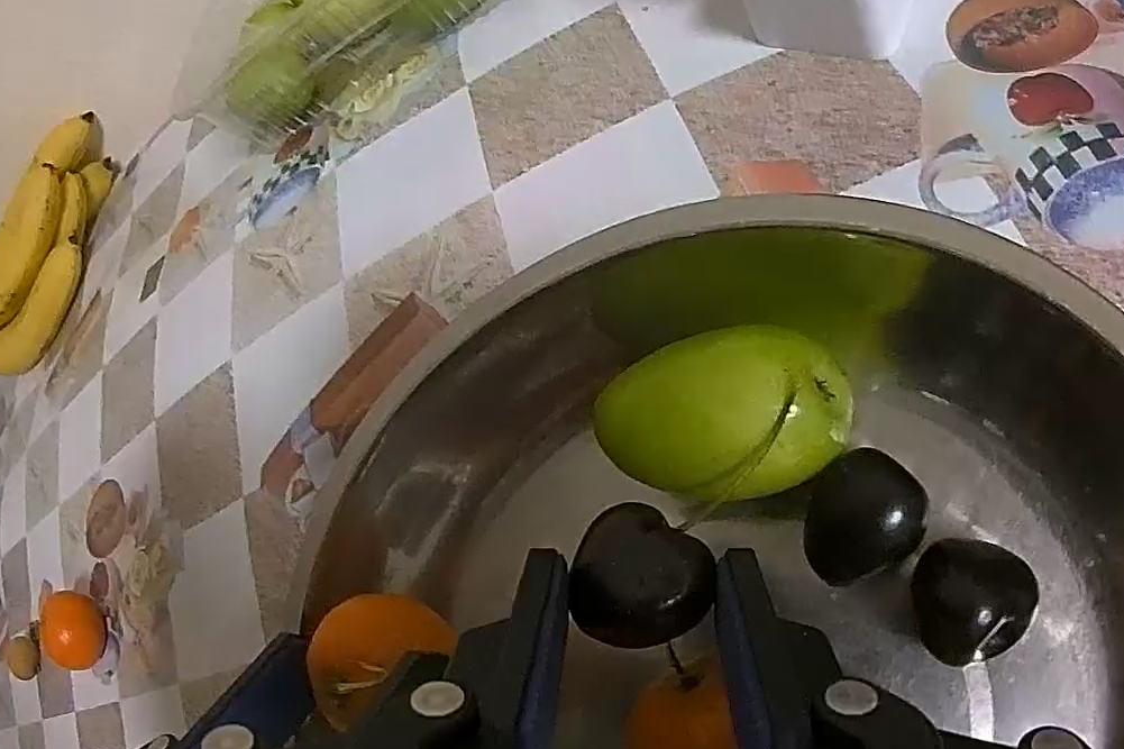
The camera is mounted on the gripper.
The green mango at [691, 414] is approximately 3.5 centimeters in width.
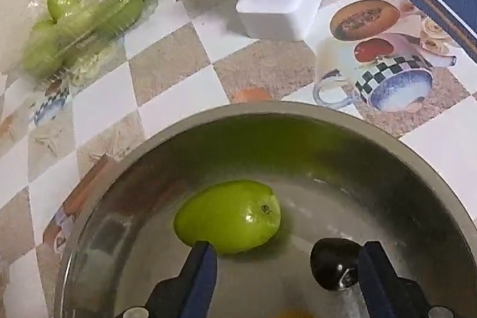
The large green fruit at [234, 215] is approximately 3.5 centimeters in width.
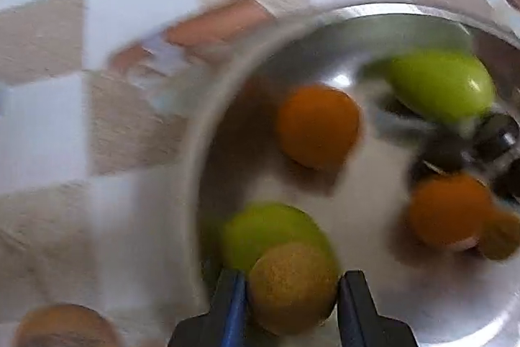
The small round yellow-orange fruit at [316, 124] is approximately 3.6 centimeters in width.
